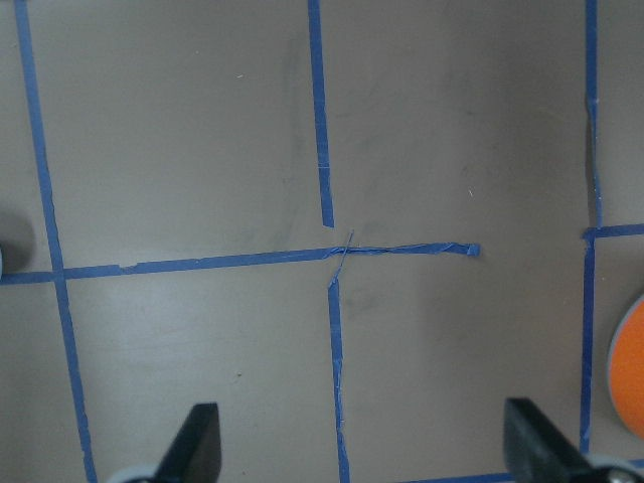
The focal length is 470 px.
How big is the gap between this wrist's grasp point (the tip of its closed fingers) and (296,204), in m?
0.273

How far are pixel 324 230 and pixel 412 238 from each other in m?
0.079

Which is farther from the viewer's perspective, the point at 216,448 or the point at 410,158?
the point at 410,158

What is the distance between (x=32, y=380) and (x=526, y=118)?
50.8 centimetres

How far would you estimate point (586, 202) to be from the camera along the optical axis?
1.383ft

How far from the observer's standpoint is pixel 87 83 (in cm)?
39.4

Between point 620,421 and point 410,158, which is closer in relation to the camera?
point 410,158

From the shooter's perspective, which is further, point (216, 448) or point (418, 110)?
point (418, 110)

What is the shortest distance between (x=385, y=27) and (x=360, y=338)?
27.5 cm

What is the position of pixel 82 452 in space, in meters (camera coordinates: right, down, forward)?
(-0.230, 0.199, 0.444)

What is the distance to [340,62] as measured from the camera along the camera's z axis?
1.305 feet

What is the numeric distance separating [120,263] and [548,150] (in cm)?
39.5

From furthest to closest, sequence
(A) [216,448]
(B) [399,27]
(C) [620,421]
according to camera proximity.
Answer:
(C) [620,421], (B) [399,27], (A) [216,448]

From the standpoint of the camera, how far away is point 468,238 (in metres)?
0.424

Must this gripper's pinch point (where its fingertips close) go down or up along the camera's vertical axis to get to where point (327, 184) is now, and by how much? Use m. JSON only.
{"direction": "up", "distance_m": 0.110}

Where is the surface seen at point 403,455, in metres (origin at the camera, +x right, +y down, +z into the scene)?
(0.077, 0.206, 0.453)

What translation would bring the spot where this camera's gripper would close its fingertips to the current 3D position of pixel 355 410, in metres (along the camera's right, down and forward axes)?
(0.019, 0.101, 0.285)

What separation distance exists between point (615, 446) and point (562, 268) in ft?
0.631

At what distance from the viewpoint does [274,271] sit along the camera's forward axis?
423mm

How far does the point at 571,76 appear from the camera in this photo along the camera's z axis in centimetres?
40.4

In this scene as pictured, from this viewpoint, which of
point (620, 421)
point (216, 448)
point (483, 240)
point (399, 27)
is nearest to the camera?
point (216, 448)

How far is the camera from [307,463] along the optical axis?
45.2 centimetres

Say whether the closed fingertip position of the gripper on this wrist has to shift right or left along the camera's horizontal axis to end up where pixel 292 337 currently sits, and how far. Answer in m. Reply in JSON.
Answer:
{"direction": "left", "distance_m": 0.041}

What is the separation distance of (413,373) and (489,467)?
126 millimetres

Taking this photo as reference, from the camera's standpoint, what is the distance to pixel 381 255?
42.4cm

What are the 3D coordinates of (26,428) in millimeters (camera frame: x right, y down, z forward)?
(-280, 175, 439)

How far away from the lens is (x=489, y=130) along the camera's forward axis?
0.410 m
